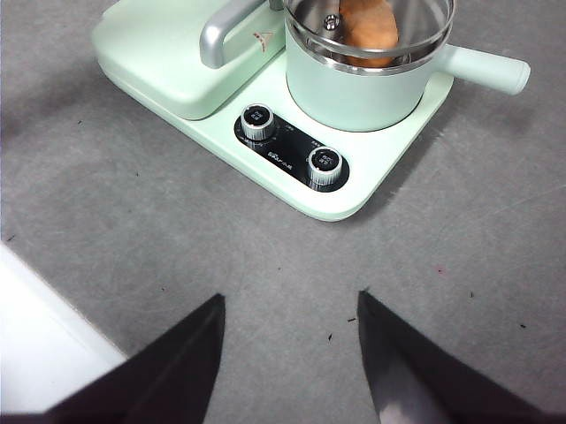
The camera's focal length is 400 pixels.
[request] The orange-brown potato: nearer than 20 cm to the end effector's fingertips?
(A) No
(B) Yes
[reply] (A) No
